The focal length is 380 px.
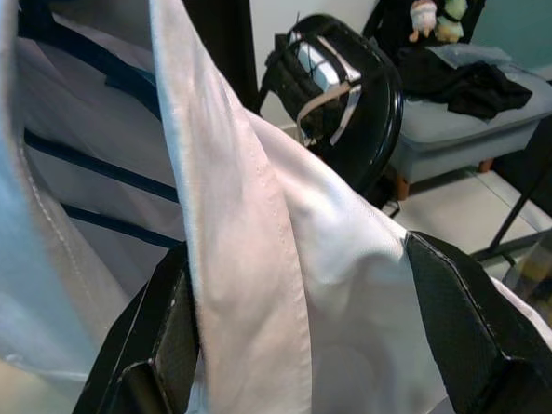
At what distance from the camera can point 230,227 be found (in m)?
0.086

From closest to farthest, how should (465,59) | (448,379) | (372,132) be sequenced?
(448,379) < (372,132) < (465,59)

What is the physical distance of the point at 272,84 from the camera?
651 millimetres

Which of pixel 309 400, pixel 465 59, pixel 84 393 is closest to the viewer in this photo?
pixel 84 393

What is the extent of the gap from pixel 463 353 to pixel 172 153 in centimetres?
7.3

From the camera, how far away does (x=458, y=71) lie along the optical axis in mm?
908

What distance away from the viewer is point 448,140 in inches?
36.65

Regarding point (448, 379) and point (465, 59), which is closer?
point (448, 379)

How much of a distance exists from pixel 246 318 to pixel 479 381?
5.0 centimetres

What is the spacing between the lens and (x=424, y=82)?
0.946 meters

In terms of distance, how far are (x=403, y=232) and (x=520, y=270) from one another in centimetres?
60.8

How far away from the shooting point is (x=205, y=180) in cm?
7.8

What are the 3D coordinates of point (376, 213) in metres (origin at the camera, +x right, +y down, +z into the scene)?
(0.031, 0.002, 0.114)

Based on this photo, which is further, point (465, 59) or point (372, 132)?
point (465, 59)

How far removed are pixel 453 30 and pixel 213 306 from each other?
1.147m

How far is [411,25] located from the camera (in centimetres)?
101.3

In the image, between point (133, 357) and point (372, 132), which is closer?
point (133, 357)

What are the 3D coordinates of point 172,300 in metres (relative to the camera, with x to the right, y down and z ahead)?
(-0.021, 0.019, 0.076)

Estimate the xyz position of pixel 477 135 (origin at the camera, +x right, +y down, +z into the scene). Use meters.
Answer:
(0.512, -0.183, 0.946)

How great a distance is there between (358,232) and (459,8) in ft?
3.652

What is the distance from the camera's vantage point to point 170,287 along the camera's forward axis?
7.7 centimetres

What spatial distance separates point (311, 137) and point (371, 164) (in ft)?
0.336

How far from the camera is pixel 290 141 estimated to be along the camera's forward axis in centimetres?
11.8
